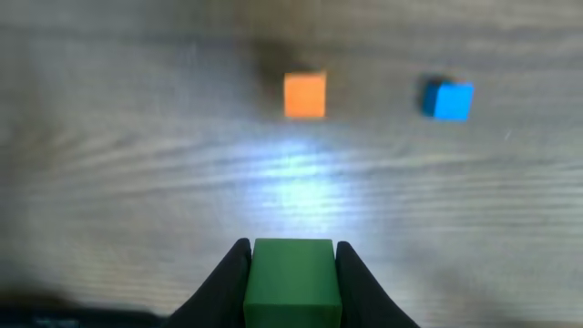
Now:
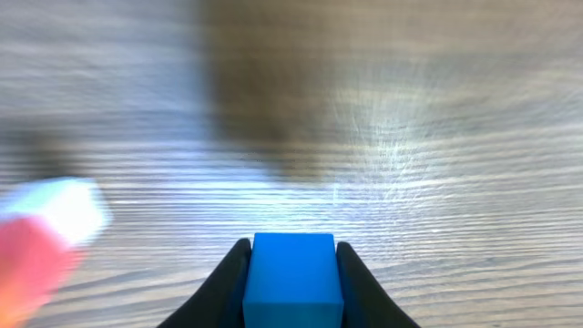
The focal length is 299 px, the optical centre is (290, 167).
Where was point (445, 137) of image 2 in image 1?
[518, 72]
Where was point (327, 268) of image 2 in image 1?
on the gripper
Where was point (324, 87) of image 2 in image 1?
[457, 37]
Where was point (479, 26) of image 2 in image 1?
[539, 12]
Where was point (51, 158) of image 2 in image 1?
[299, 64]
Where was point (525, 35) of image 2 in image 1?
[563, 19]
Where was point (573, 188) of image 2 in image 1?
out of view
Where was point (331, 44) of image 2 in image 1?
[464, 15]
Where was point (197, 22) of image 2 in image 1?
out of view
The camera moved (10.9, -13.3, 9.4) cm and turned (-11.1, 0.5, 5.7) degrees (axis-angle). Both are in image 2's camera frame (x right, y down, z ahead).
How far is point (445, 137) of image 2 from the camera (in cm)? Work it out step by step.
Same point in image 1: (518, 72)
Lens distortion: small
With the camera's turn undone = (518, 72) rotated by (11.1, -0.5, -5.7) degrees = (521, -21)
Parallax in y = -21 - 137 = -158 px
Pixels from centre = -21 - 167 = -188 px
Depth = (focal length × move down - pixels from centre × move ahead) / parallax = (299 × (-13.3) - (-188) × 9.4) / (-158) = (-3976.7 - (-1767.2)) / (-158) = -2209.5 / (-158) = 14.0 cm
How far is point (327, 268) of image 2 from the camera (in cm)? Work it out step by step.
Same point in image 1: it moves with the camera, so can't triangulate
Depth ≈ 8.2 cm
